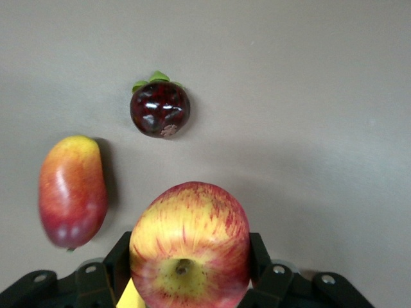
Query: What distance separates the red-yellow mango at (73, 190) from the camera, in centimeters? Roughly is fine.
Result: About 24 centimeters from the camera.
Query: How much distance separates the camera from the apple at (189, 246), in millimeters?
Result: 119 millimeters or so.
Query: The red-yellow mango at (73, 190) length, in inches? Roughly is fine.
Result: About 4 inches, I think.
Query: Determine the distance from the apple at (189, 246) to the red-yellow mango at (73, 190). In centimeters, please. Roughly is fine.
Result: It comes to 17 centimeters.
